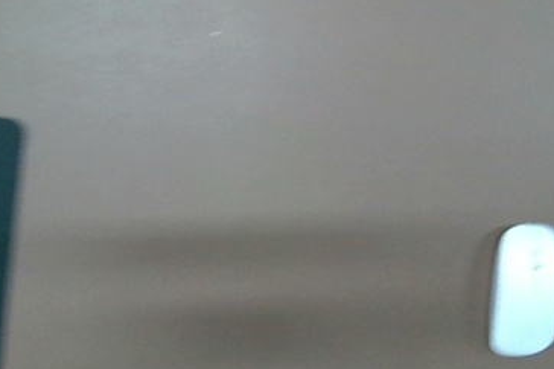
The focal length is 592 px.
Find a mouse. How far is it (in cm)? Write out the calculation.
Position in the image: (530, 289)
Edge pixels: (529, 223), (529, 355)
Span in pixels = 355 - 223 = 132 px
Actual span ≈ 11.5 cm
Distance from the camera = focal length × actual span / span in pixels = 592 × 11.5 / 132 = 51.6 cm
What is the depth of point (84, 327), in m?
0.469
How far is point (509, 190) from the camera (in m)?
0.493
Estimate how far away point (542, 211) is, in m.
0.497
